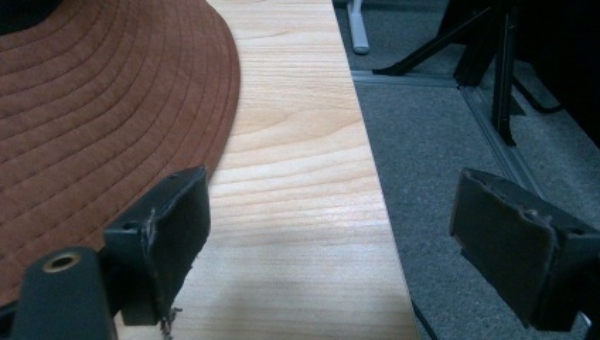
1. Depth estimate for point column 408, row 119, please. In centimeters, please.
110.8 centimeters
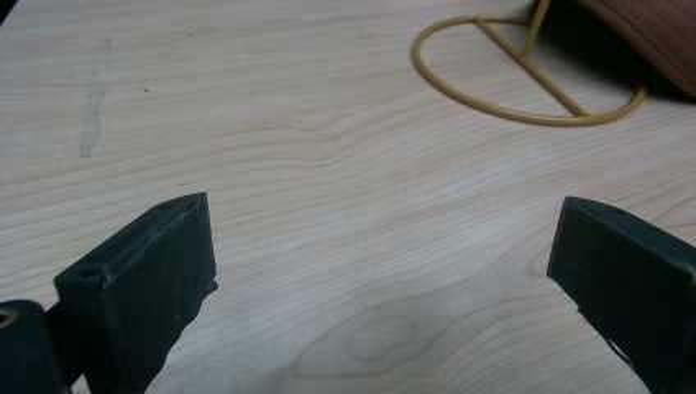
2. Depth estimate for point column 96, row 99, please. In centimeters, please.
22.2 centimeters
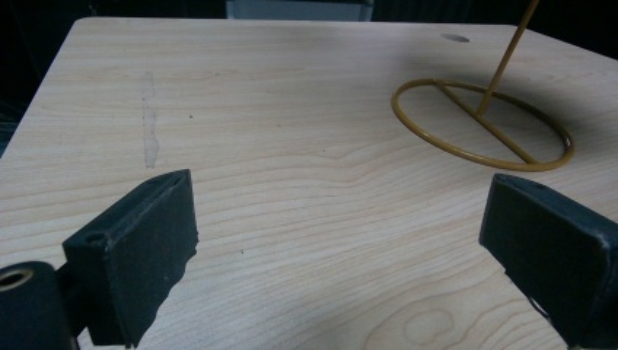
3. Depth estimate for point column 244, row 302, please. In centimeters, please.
13.3 centimeters
